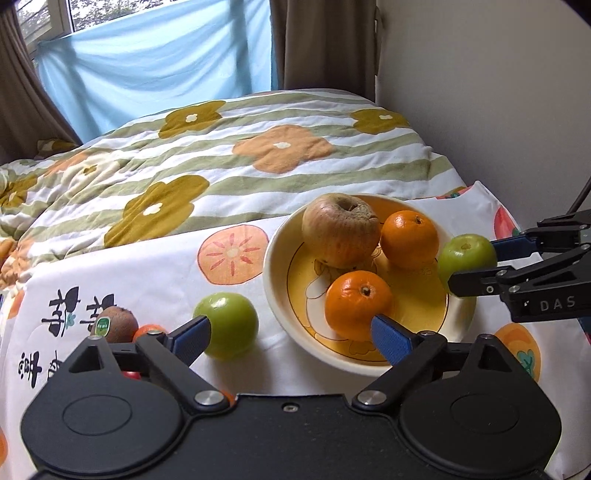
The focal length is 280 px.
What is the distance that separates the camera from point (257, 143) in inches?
30.93

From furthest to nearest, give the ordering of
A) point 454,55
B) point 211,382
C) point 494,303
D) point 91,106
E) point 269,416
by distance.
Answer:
point 91,106 → point 454,55 → point 494,303 → point 211,382 → point 269,416

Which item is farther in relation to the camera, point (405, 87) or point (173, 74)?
point (173, 74)

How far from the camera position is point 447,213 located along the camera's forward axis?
1.061ft

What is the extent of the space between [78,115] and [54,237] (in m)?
0.985

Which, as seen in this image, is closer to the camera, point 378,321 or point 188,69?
point 378,321

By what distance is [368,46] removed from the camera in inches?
39.73

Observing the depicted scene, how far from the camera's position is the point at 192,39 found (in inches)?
39.25

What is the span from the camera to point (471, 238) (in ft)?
0.601

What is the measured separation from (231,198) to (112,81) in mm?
1186

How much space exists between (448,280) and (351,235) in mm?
87

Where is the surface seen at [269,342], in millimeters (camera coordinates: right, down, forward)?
(-18, 74, 229)

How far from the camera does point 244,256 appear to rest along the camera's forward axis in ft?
0.951

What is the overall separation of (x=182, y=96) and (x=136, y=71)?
315mm

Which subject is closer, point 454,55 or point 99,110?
point 454,55

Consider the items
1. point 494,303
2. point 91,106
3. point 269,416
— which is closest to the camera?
point 269,416

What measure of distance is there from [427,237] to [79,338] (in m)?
0.372

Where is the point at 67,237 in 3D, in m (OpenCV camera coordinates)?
(-0.644, -0.055, 0.601)

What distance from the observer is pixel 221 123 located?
89.6cm

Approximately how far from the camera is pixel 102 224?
621 millimetres

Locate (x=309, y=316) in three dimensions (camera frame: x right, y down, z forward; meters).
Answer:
(0.017, 0.052, 0.236)

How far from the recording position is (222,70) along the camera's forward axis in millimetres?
1174

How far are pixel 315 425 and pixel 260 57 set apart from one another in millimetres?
1572
